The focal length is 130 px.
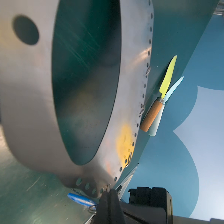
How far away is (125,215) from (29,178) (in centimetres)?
12.1

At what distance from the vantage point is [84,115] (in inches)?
5.01

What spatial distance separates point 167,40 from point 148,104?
0.130 m

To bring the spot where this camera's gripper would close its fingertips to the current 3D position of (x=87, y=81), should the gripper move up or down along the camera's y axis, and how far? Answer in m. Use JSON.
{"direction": "up", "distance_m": 0.084}

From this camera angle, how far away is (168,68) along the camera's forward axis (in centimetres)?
29.9

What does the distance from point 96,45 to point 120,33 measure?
3.2cm

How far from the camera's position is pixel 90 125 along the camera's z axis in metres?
0.144

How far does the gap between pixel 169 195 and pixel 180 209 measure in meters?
0.617

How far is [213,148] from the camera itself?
1.758 ft

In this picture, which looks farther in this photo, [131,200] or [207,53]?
[207,53]

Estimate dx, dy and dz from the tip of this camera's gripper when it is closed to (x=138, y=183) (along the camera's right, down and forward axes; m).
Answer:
(0.159, 0.332, 0.615)

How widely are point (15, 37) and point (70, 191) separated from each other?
0.598ft

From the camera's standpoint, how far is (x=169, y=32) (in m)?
0.223

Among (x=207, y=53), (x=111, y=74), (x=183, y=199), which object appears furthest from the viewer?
(x=183, y=199)

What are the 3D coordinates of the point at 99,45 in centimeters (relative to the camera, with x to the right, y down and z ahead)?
(-1.0, -5.0, 10.7)

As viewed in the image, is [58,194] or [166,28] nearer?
[58,194]

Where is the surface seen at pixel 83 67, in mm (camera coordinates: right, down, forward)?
(-23, -32, 102)

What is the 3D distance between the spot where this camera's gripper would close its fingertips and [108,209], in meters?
0.020

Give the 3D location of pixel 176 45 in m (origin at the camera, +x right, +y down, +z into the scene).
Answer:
(0.138, -0.132, 0.288)

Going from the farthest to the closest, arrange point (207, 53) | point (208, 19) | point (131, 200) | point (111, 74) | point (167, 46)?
point (207, 53) → point (208, 19) → point (167, 46) → point (131, 200) → point (111, 74)

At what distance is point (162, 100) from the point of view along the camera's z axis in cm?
32.3

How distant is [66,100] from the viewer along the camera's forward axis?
0.101 m

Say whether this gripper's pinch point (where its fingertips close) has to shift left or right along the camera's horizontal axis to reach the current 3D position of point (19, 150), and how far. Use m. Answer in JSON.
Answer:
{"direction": "left", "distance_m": 0.060}

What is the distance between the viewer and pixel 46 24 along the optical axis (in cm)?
6.6

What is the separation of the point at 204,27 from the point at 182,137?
0.402m

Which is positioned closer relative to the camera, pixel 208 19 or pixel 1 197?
pixel 1 197

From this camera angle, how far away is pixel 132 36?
0.135 metres
